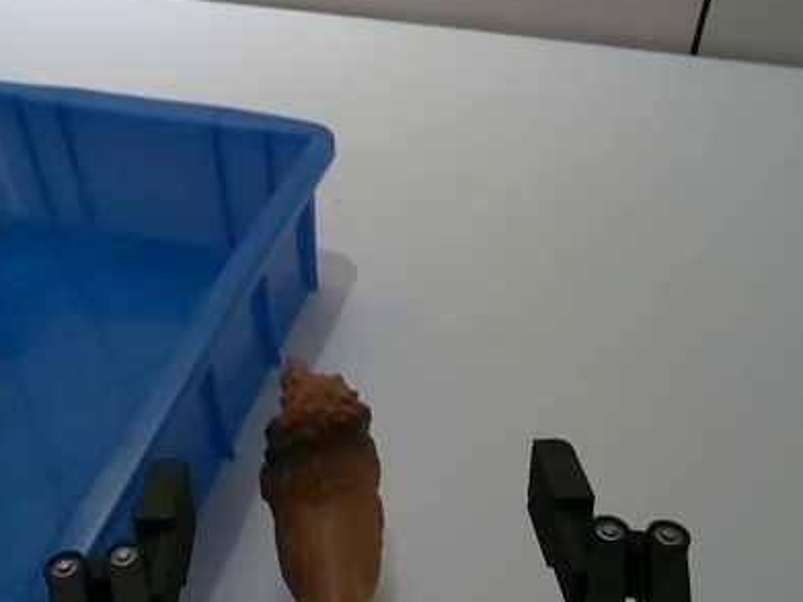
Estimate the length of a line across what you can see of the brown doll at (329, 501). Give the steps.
Physical size ≈ 3.1 cm
Endpoints: (270, 505), (381, 499)
Size in pixels = √((381 - 270)² + (505 - 499)²) = 111 px
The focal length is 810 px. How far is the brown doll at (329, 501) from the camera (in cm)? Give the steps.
Depth = focal length × physical size / size in pixels = 810 × 3.1 / 111 = 22.6 cm
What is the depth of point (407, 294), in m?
0.363
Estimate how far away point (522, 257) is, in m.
0.381
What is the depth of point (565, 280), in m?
0.369
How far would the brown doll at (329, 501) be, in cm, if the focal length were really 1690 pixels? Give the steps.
Depth = focal length × physical size / size in pixels = 1690 × 3.1 / 111 = 47.2 cm
